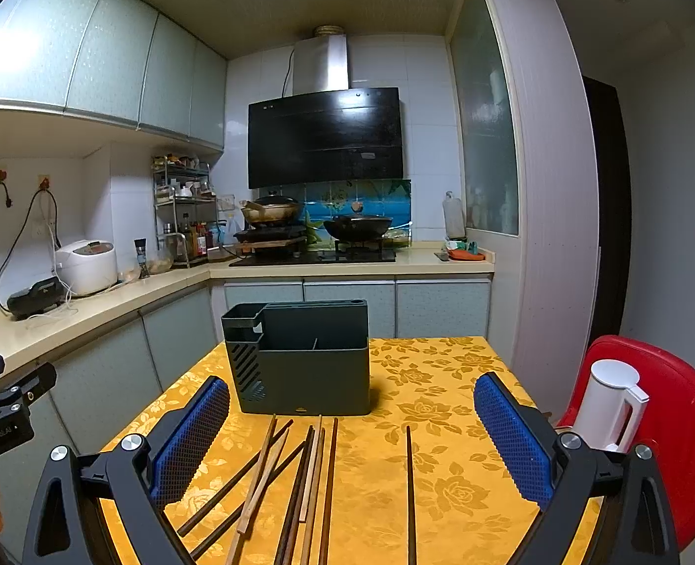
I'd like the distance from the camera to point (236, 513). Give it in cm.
24.2 cm
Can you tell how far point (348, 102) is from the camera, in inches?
55.6 in
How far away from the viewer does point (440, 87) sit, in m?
1.439 m
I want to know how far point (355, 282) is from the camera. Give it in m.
1.171 m
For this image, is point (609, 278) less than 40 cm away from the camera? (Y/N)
N
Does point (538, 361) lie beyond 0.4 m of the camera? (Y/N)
Y
